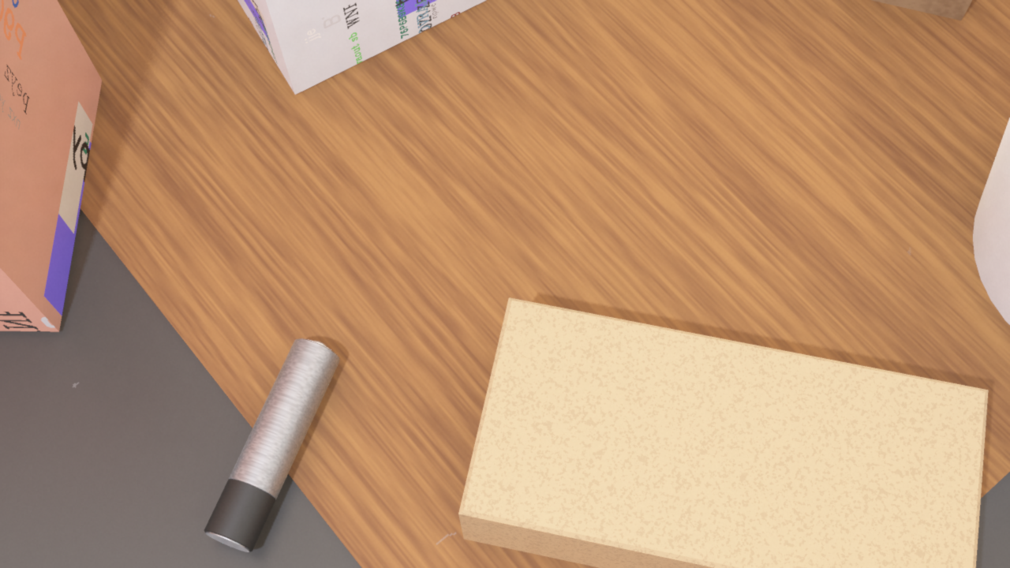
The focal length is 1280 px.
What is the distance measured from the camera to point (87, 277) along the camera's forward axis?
0.286 meters

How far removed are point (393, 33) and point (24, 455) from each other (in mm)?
126

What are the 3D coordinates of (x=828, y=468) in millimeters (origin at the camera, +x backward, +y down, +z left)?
(-241, 35, -61)

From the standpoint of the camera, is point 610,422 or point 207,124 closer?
point 610,422

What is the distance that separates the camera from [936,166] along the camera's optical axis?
0.960 ft

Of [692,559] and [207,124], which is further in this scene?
[207,124]

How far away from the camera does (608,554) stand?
0.244 meters

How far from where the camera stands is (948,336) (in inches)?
10.88

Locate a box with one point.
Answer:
[716, 453]

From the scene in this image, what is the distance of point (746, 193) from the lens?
29.1 centimetres

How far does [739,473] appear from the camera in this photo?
241 mm

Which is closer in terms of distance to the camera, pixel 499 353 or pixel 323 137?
pixel 499 353

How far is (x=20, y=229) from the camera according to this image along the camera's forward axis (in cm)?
25.8

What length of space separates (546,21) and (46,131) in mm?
118

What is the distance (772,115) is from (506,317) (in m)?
0.089

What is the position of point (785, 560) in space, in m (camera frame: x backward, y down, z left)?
(-0.234, 0.051, -0.051)

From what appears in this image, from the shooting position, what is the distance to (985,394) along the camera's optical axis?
247mm

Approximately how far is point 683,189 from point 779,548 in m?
0.090
